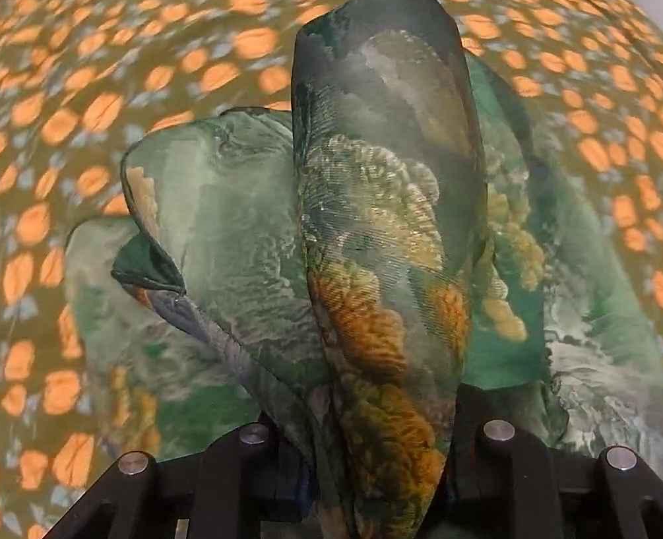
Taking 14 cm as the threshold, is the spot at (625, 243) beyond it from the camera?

Yes.

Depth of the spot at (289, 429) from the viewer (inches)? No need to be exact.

Roughly 3 in.

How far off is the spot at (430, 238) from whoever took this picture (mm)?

Roughly 70 mm.

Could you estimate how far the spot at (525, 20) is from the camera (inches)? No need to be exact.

Roughly 17 in.

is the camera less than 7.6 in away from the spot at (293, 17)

No.

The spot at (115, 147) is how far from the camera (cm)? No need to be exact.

Roughly 32 cm.

